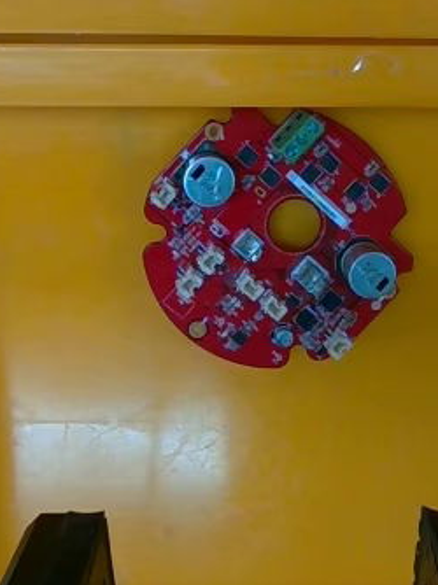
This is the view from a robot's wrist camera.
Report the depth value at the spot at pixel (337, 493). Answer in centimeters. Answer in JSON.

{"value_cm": 29}

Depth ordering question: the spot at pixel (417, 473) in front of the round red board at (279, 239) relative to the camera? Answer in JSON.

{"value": false}

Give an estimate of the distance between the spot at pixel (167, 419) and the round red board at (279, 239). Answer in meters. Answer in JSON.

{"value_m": 0.09}

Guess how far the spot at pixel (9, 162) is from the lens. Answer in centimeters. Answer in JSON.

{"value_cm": 24}

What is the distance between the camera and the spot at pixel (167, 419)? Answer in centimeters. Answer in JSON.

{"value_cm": 28}

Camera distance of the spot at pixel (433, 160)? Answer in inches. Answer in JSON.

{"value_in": 9}

